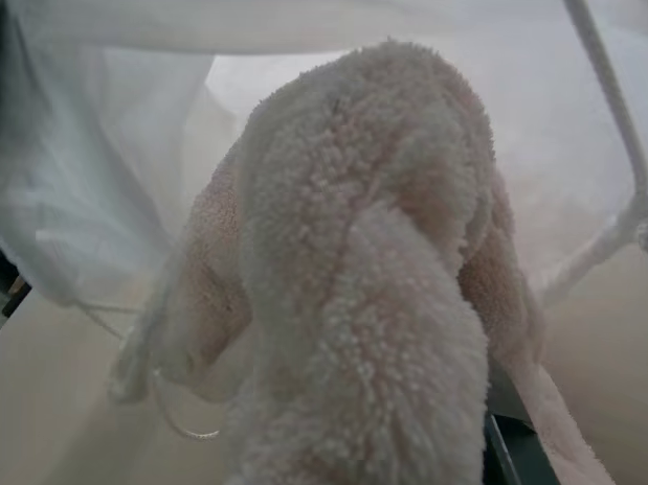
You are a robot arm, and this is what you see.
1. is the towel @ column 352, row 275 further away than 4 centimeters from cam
yes
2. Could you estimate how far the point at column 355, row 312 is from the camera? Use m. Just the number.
0.051
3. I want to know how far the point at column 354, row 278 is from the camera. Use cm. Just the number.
5.3
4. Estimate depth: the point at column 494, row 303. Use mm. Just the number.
85
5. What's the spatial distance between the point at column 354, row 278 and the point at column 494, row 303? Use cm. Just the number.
4.6
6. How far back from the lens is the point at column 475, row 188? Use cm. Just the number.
6.3
